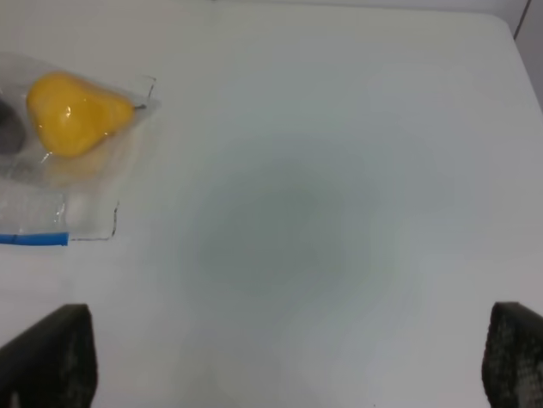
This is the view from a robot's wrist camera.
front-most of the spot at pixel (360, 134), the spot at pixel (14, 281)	the spot at pixel (14, 281)
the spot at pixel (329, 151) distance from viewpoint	0.500 m
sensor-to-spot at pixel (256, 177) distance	0.481 m
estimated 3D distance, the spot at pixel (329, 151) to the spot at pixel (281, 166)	0.050 m
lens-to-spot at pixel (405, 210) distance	0.456 m
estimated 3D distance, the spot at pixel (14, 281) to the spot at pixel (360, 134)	0.337 m
